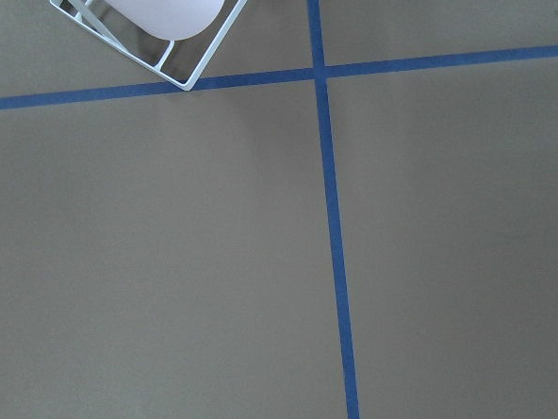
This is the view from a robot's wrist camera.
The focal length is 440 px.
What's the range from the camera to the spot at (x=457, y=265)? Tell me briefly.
The camera is 36.6 centimetres from the spot at (x=457, y=265).

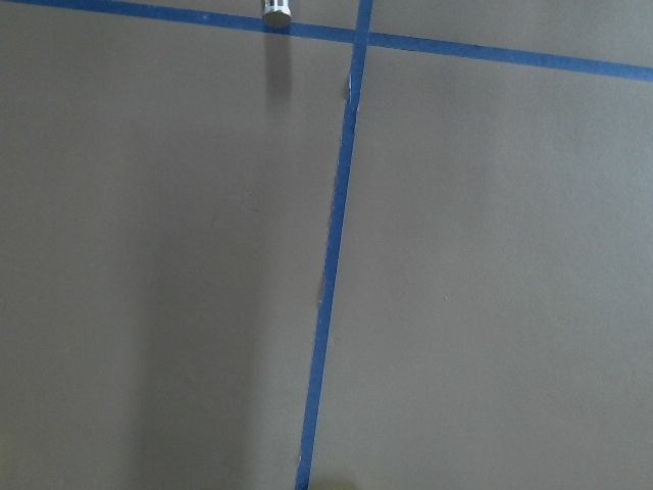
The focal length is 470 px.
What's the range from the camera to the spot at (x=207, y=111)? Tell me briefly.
The camera is 35.5 centimetres from the spot at (x=207, y=111).

